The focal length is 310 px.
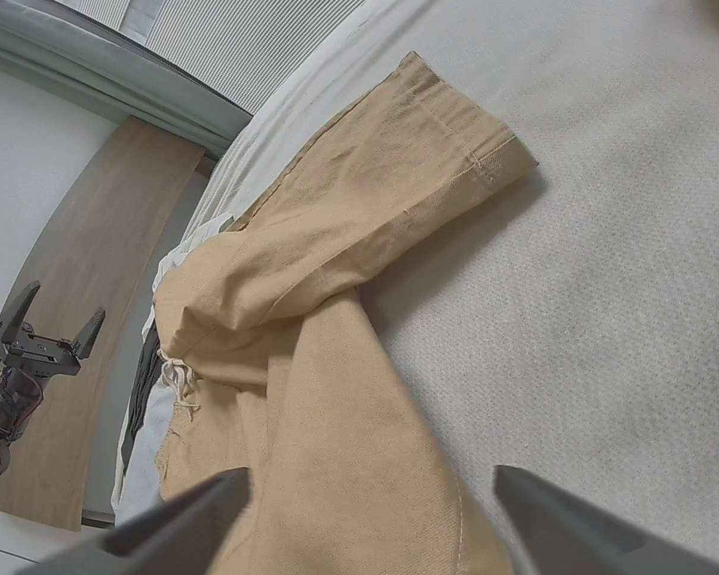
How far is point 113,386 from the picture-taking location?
76.6 centimetres

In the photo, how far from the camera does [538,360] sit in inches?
3.55

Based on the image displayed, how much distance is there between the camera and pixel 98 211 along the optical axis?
896 mm

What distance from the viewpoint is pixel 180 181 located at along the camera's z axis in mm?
1156

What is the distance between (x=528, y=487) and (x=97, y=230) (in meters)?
1.272

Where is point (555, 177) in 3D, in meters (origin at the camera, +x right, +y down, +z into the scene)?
(0.079, -0.046, 0.109)

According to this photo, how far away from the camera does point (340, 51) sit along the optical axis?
1.697 ft

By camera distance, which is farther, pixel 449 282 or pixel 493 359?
pixel 449 282

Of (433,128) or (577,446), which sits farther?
(433,128)

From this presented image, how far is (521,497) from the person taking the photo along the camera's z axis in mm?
68

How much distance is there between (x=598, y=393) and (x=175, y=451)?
1.321 feet

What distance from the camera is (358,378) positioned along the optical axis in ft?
0.398

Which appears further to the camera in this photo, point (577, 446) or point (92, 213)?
point (92, 213)

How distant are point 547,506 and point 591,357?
0.045m

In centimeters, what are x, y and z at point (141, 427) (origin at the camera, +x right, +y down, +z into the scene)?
(-36.0, 22.0, 41.4)

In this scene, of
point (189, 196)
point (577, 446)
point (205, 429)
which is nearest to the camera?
point (577, 446)

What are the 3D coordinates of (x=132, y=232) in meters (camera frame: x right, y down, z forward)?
(-0.808, -0.209, 0.961)

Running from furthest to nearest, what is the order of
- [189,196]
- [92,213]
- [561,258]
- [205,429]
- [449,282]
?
[189,196]
[92,213]
[205,429]
[449,282]
[561,258]

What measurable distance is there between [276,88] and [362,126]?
1.167 m

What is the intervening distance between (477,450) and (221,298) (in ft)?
0.568

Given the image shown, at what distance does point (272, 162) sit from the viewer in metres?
0.482

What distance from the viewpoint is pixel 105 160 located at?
3.147ft

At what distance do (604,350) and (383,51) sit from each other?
1.331ft
